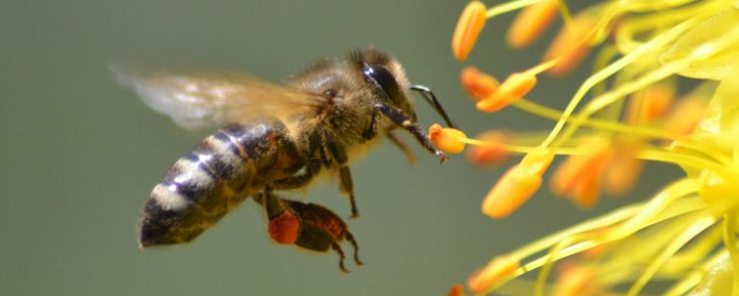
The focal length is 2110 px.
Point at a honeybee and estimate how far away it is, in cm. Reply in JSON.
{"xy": [275, 142], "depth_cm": 8.3}
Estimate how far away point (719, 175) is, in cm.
7.7
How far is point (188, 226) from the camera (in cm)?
8.2
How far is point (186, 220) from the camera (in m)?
0.08
